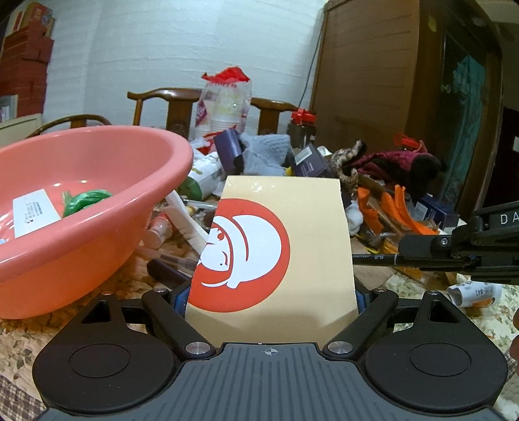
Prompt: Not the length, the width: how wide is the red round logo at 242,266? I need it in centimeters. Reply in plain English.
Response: The red round logo at 242,266 is approximately 4.2cm in width.

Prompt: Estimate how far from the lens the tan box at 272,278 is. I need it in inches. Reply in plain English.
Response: From where the picture was taken, the tan box at 272,278 is about 4.4in away.

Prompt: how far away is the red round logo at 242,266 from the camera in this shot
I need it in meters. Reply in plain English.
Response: The camera sees the red round logo at 242,266 at a depth of 0.116m.

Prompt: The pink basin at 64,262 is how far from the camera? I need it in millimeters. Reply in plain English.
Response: The pink basin at 64,262 appears at a camera distance of 95mm.

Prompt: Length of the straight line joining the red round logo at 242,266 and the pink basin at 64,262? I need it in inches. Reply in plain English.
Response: The distance of the red round logo at 242,266 from the pink basin at 64,262 is about 4.0in.

